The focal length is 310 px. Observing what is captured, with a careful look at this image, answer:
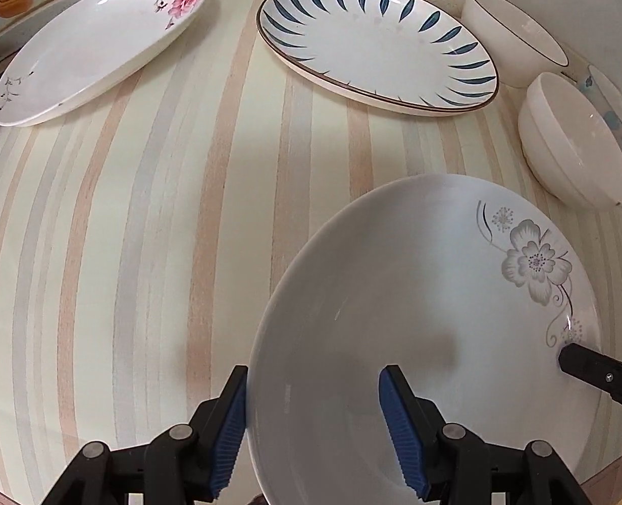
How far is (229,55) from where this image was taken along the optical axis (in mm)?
188

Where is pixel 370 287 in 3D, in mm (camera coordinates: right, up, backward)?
(27, -16, -140)

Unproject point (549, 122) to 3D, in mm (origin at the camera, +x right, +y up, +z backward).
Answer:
(161, 95, -153)

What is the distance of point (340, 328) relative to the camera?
13.3 cm

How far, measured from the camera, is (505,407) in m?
0.138

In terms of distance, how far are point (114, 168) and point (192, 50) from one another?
0.366 ft

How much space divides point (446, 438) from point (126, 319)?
0.470 ft

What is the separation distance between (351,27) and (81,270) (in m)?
0.263

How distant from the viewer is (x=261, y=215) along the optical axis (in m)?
0.154

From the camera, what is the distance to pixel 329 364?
0.128m

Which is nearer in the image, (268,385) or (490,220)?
(268,385)

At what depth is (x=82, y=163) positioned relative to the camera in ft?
0.504

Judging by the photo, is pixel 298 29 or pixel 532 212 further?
pixel 298 29

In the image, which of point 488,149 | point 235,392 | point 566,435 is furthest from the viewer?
point 488,149

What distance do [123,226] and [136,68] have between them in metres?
0.109

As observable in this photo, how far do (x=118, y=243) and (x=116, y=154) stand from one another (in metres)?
0.062

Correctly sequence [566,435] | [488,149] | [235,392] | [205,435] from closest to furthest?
1. [205,435]
2. [235,392]
3. [566,435]
4. [488,149]

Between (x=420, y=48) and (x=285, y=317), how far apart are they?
24.4 cm

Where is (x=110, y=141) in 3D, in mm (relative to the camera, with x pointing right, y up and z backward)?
(-128, 75, -161)

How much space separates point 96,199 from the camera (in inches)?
5.79

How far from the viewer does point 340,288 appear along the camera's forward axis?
131mm

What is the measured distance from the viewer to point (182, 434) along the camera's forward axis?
68 millimetres
